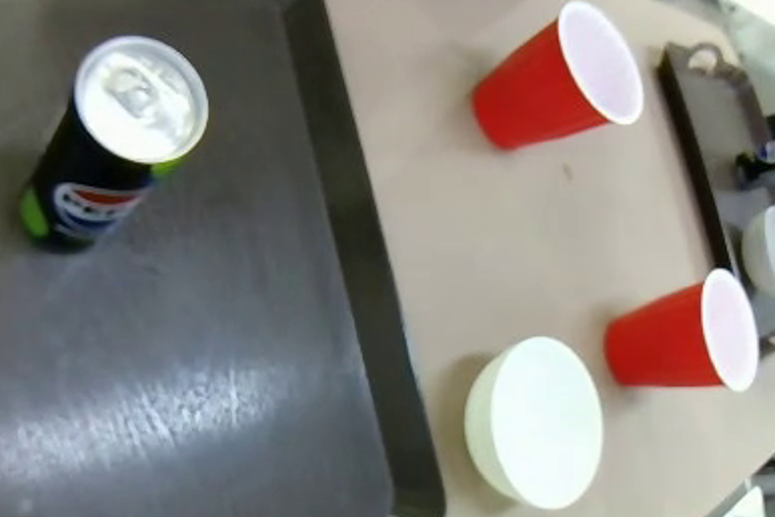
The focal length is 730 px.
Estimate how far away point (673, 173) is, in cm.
75.3
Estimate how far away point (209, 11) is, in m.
0.41
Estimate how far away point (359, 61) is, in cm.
47.6
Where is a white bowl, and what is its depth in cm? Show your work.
Position in the image: (535, 421)
Edge pixels: (533, 337), (533, 507)
Size in pixels = 507 − 337 = 170 px
Actual size ≈ 11.0 cm
Distance = focal length × actual size ÷ size in pixels = 730 × 11.0 ÷ 170 = 47.2 cm
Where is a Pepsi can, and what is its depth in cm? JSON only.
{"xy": [115, 135], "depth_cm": 23.5}
